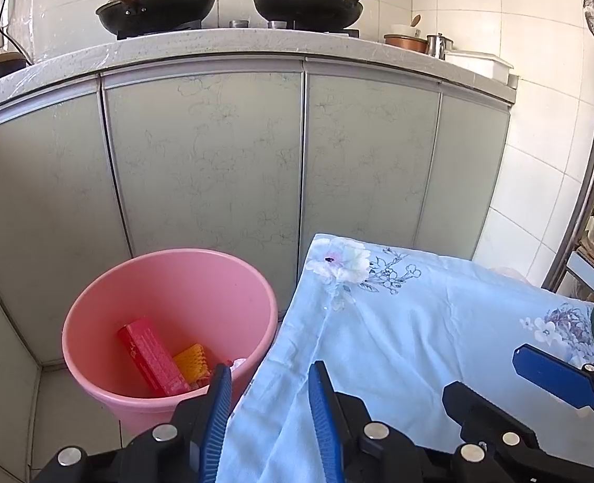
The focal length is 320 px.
Input: What distance separates the smooth pink plastic bucket at pixel (x=169, y=323) from the camera?
(a) 0.40 m (b) 0.22 m
Output: a
Input: Length of the straight line joining the red ribbed box at pixel (x=151, y=357) and the orange crinkled wrapper at pixel (x=193, y=361)?
(a) 0.31 m (b) 0.08 m (c) 0.04 m (d) 0.16 m
Output: b
Input: quick q: the orange crinkled wrapper at pixel (x=193, y=361) under 0.83 m from the cam?
(a) Yes (b) No
Output: a
Input: Could you check if the red ribbed box at pixel (x=151, y=357) is closer to the camera than 0.8 m?
(a) No (b) Yes
Output: b
Input: From this vantage point, how far off is the spot at (x=144, y=285)?
(a) 0.25 m (b) 0.37 m
Output: b
Input: Nearer to camera: the wrinkled blue floral cloth at pixel (x=403, y=333), or the spot at (x=289, y=366)?
(a) the wrinkled blue floral cloth at pixel (x=403, y=333) (b) the spot at (x=289, y=366)
Output: b
